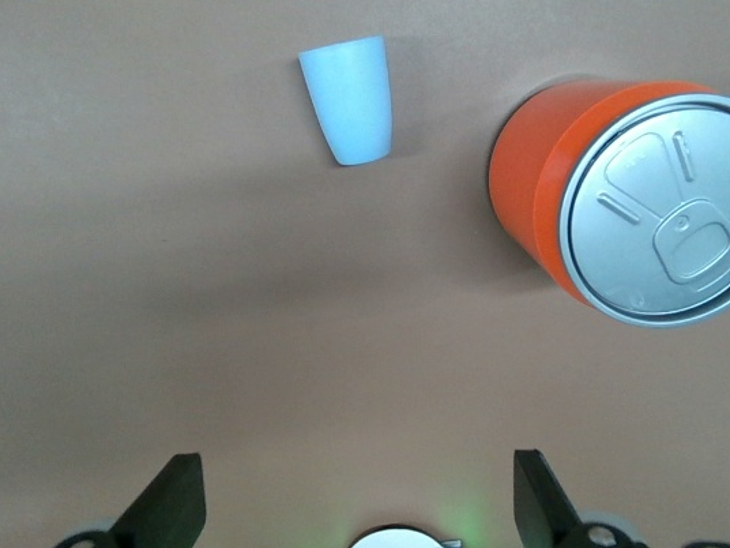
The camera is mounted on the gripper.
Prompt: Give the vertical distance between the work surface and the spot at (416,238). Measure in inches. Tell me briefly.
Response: Measured up from the work surface, the spot at (416,238) is at 0.0 inches.

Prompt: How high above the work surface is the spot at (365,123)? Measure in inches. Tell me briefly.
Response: Measured up from the work surface, the spot at (365,123) is at 2.5 inches.

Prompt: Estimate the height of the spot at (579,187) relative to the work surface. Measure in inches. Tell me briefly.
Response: Measured up from the work surface, the spot at (579,187) is at 8.0 inches.

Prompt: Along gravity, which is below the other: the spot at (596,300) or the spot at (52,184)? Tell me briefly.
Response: The one that's lower is the spot at (52,184).

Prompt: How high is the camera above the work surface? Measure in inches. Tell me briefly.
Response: The lens's height over the work surface is 21.7 inches.

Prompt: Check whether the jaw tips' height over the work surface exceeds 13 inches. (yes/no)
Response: yes

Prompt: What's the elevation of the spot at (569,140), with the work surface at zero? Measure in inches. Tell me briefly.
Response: The spot at (569,140) is 6.9 inches above the work surface.

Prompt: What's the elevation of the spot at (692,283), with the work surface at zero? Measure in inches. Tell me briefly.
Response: Measured up from the work surface, the spot at (692,283) is at 8.1 inches.

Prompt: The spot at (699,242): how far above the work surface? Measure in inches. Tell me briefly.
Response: The spot at (699,242) is 8.2 inches above the work surface.

